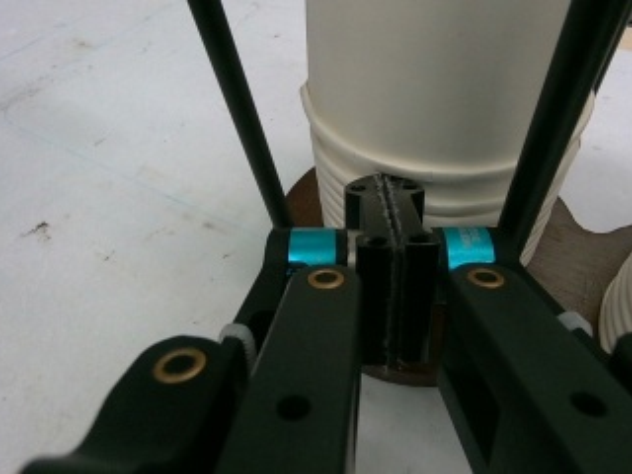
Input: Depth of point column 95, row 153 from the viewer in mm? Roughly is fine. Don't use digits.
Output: Two hundred twenty-two millimetres
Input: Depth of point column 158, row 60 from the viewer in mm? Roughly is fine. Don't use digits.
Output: Two hundred seventy-nine millimetres
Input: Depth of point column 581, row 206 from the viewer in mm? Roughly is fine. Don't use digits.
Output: One hundred sixty-two millimetres
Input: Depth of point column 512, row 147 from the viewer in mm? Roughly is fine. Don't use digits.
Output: Eighty-eight millimetres
